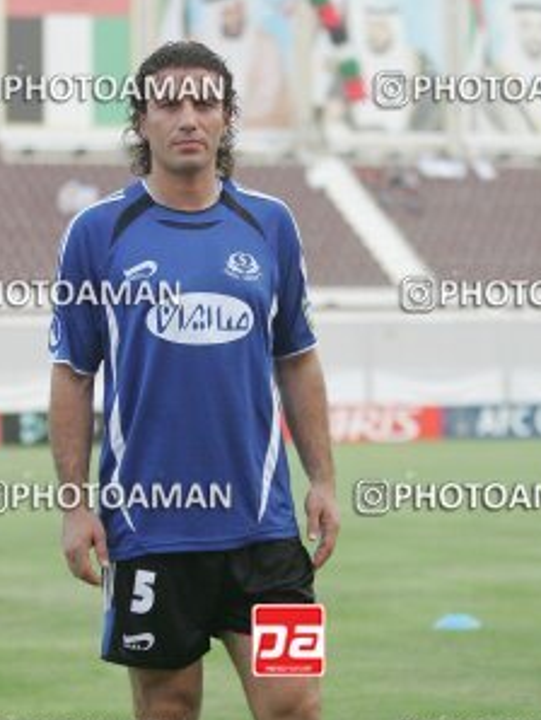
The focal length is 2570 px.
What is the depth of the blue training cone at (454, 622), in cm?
1561.7
